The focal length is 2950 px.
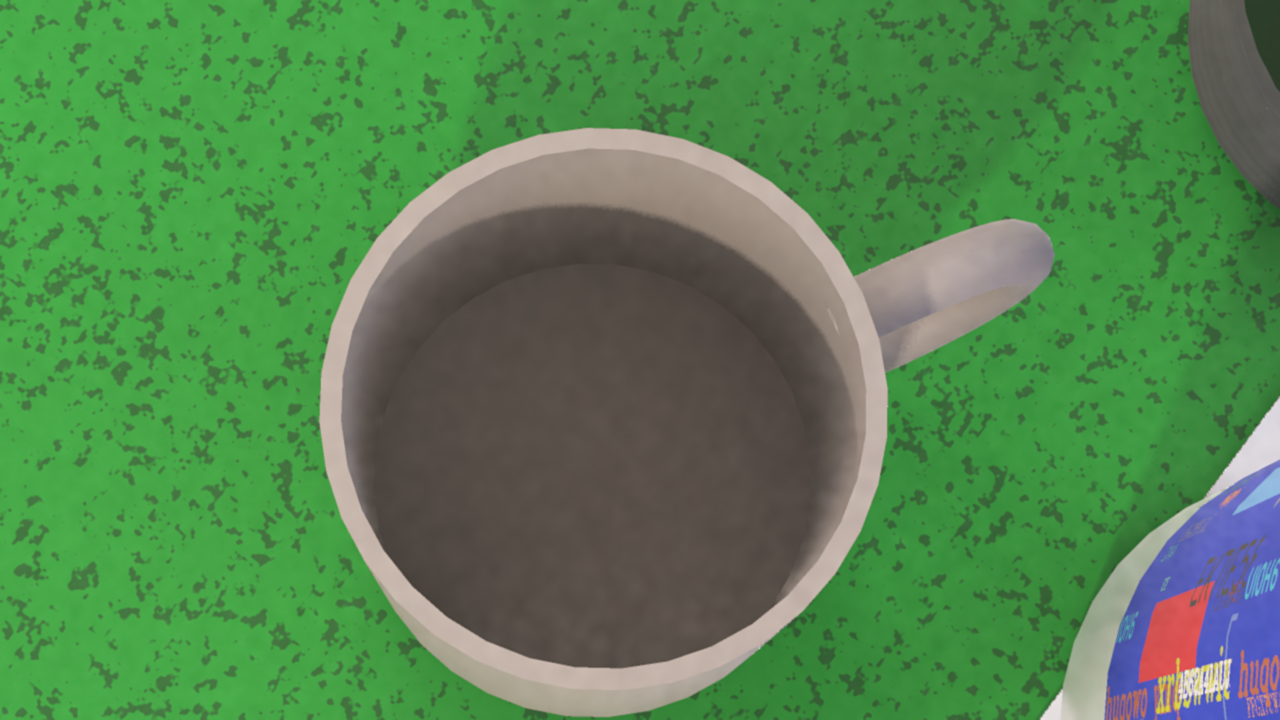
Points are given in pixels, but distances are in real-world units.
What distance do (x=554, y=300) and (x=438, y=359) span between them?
0.073 feet

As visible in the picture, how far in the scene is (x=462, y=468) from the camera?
49.7 cm

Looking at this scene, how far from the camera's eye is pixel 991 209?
51.2 centimetres

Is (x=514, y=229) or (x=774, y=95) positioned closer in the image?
(x=514, y=229)

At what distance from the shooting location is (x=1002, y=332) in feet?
1.669

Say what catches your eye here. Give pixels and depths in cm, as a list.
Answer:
- mug (624, 409): 50.0 cm

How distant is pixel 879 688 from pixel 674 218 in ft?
0.308

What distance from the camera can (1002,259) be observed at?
1.425 feet

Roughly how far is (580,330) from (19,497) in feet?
0.325

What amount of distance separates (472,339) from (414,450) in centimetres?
2.1

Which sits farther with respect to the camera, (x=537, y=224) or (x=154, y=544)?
(x=154, y=544)

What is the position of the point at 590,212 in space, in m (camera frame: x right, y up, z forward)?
(-0.008, 0.023, 0.463)

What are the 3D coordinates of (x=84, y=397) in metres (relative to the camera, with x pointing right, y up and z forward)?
(-0.095, -0.006, 0.501)

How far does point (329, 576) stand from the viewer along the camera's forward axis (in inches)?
19.60

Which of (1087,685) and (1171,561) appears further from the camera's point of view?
(1087,685)

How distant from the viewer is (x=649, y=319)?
1.649 ft

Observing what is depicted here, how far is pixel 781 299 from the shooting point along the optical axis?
462 mm

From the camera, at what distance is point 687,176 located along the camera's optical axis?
1.406 feet
